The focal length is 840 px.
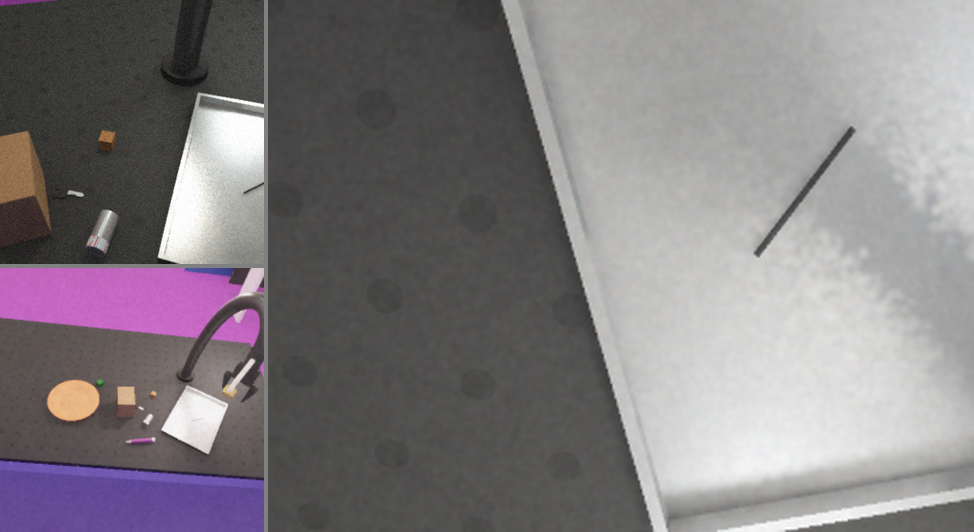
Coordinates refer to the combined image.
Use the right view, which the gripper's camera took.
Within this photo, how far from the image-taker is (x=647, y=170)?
340 millimetres

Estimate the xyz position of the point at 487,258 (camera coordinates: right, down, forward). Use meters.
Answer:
(-0.057, -0.003, 0.360)

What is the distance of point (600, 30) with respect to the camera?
320mm

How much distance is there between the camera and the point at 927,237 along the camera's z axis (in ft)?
1.137

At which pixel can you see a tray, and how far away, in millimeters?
(795,30), 318 millimeters

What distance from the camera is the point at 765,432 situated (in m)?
0.384

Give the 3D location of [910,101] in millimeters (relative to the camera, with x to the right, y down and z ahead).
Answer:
(112, -63, 326)

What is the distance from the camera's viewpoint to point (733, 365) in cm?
37.2

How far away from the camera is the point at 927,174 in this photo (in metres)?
0.337

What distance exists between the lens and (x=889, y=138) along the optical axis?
0.332 meters

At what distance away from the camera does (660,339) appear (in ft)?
1.208
